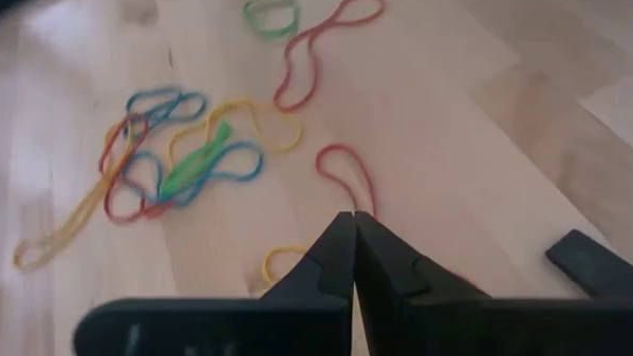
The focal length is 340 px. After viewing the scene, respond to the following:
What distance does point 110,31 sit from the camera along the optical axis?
1.291 ft

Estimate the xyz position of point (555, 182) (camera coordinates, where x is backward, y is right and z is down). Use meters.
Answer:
(-0.191, 0.136, 0.002)

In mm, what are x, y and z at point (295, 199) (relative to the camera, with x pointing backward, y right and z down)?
(-232, -14, 14)

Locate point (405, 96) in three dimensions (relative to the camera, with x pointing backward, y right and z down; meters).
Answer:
(-0.244, 0.064, -0.058)

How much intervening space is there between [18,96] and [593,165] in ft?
1.764

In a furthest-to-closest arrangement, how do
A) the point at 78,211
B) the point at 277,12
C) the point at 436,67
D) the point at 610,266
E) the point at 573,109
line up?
the point at 277,12 > the point at 78,211 > the point at 436,67 > the point at 573,109 > the point at 610,266

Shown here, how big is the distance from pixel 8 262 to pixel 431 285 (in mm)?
349

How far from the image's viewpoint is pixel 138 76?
1.116ft

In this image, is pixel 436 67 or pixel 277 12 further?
pixel 277 12

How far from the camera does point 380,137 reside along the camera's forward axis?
234 millimetres

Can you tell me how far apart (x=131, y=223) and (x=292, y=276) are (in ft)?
0.785

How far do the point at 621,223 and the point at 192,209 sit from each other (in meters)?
0.260

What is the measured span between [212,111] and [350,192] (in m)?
0.144

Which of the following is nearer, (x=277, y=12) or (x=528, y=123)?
(x=528, y=123)

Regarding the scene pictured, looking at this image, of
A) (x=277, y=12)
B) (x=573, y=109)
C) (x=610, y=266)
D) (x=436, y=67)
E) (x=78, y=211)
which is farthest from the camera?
(x=277, y=12)

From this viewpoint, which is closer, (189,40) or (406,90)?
(406,90)

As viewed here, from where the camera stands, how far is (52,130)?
13.45 inches

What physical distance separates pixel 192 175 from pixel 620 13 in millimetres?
322

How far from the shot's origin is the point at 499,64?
9.20 inches

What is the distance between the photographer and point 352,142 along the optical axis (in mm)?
239

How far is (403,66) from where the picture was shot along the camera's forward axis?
0.839 ft

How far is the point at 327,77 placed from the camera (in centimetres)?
27.2

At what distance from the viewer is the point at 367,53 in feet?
0.891
